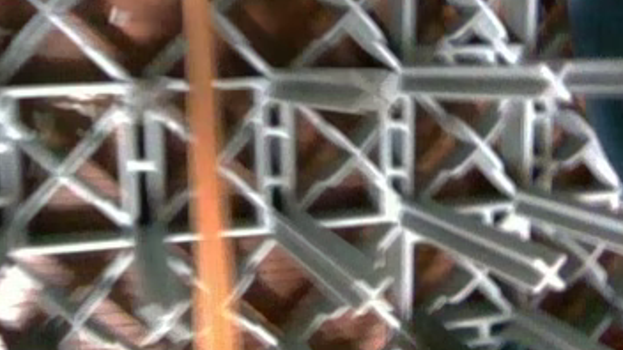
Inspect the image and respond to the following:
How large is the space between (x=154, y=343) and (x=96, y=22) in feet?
0.405

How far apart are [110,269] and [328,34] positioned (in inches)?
4.60

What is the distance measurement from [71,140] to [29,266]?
1.87 inches

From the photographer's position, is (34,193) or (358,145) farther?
(358,145)

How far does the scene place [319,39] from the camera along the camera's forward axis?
21.2 centimetres

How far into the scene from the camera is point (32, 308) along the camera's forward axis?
8.06 inches

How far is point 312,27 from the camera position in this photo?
220mm

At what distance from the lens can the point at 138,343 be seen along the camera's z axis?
215 mm

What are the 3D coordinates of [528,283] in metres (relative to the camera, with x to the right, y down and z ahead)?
(0.060, 0.030, 0.171)

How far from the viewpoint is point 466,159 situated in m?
0.235

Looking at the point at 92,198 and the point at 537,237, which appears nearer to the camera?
the point at 92,198

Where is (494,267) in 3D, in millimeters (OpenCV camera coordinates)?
(55, 28, 183)

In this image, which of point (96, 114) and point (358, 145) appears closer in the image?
point (96, 114)

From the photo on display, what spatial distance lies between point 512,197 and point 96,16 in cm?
18.1

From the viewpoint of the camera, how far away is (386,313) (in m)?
0.242

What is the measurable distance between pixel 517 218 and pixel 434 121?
5.6 centimetres

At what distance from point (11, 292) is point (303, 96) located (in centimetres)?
12.9

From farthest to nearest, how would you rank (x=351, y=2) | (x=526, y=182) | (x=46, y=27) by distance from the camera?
(x=526, y=182) → (x=351, y=2) → (x=46, y=27)

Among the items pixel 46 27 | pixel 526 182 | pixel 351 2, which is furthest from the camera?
pixel 526 182

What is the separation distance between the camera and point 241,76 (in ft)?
0.688

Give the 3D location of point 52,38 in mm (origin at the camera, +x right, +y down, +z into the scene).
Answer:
(-90, -47, 188)

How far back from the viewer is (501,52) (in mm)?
240

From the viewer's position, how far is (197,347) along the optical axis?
224mm
